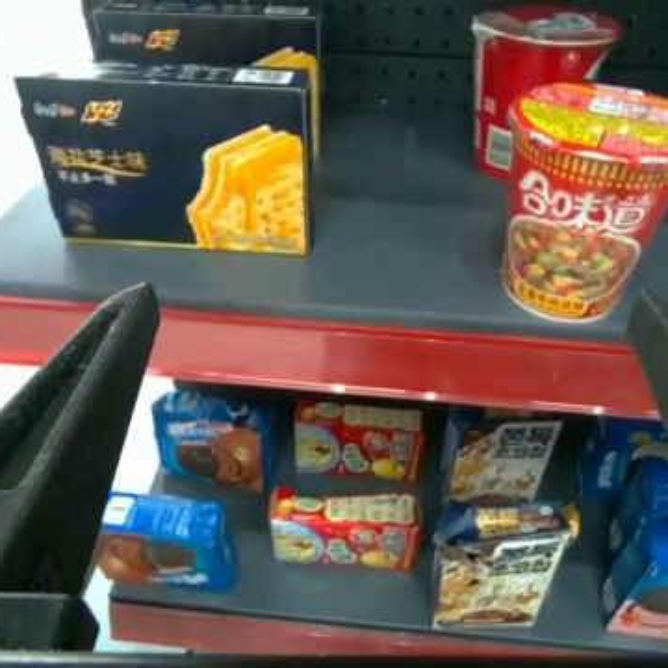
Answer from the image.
Determine whether the can located at 611,141 is narrower than 4 cm.
a) No b) Yes
=> a
Let me know the length of the can located at 611,141.
a) 20 cm b) 12 cm
=> b
